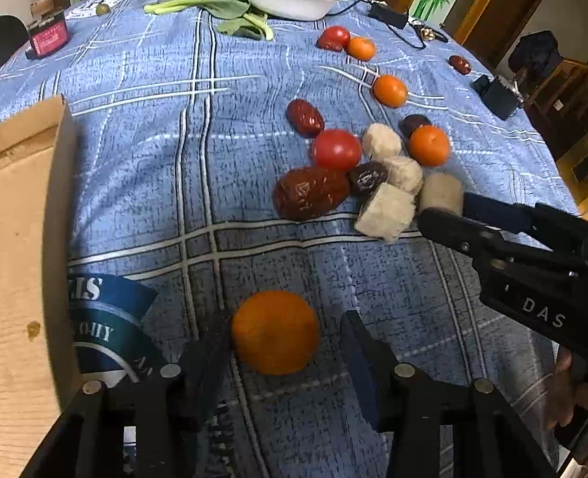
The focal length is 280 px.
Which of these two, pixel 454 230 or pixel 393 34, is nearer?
pixel 454 230

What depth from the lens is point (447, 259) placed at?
0.548ft

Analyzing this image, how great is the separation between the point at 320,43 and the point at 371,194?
217 mm

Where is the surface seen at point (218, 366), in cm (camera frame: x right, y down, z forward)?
(-2.6, 4.4, 8.5)

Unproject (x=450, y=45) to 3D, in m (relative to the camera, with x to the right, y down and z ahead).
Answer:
(0.342, -0.422, 0.418)

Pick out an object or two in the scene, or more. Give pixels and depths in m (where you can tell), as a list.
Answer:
- orange mandarin (275, 331): 0.102 m
- black adapter (497, 92): 0.286 m
- pink jar (46, 36)

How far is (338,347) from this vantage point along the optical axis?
128 millimetres

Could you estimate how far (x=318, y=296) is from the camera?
137 mm

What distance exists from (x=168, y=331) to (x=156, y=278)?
0.089ft

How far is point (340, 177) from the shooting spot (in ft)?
0.492

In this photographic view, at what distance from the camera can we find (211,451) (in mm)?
94

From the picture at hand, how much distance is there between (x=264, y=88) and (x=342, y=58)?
138 mm

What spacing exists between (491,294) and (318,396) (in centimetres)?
9.0

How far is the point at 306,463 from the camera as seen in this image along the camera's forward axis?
99 mm

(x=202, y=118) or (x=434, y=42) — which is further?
(x=434, y=42)

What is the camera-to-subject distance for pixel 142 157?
136 mm

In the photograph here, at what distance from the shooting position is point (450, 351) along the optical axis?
0.455 ft

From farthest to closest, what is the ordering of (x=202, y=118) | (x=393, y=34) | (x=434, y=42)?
1. (x=434, y=42)
2. (x=393, y=34)
3. (x=202, y=118)
